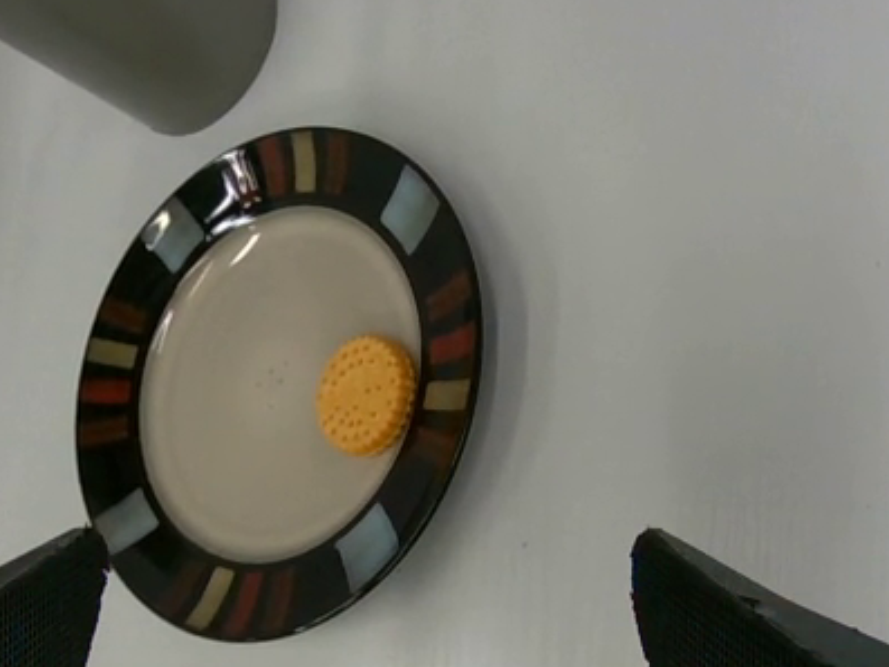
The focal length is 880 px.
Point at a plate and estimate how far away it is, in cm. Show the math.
Pixel: (310, 238)
Endpoints: (196, 631), (362, 134)
Span in pixels = sqrt((362 - 196)^2 + (631 - 134)^2) = 524 px
Actual span ≈ 21.9 cm
Depth = focal length * actual span / span in pixels = 880 * 21.9 / 524 = 36.8 cm
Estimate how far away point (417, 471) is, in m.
0.326
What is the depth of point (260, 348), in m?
0.398
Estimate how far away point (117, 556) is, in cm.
40.0
